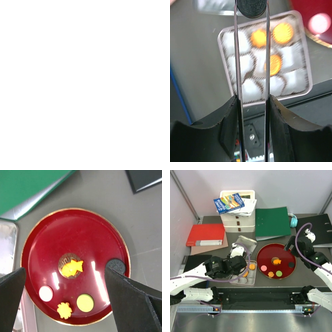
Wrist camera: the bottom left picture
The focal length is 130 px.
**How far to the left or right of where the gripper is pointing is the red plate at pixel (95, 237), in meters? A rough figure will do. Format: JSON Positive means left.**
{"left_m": -0.07}

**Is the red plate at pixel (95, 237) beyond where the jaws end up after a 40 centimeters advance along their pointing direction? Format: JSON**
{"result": false}

